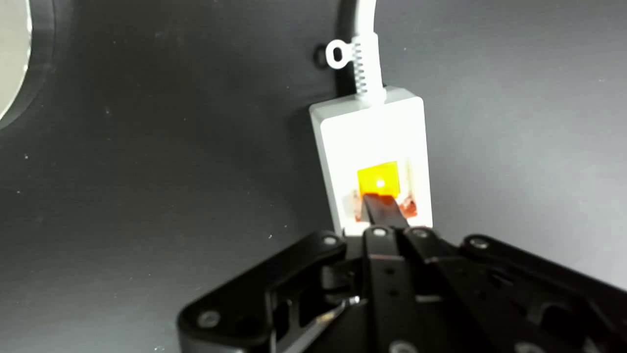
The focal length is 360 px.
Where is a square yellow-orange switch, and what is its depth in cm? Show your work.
Location: (377, 178)
Edges: (359, 184), (398, 179)
Size in pixels = √((398 − 359)² + (184 − 179)²) = 39 px
True size ≈ 2.0 cm
Distance = focal length × true size ÷ size in pixels = 360 × 2.0 ÷ 39 = 18.5 cm
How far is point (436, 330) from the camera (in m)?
0.086
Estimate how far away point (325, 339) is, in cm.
8.3
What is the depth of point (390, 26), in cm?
18.5
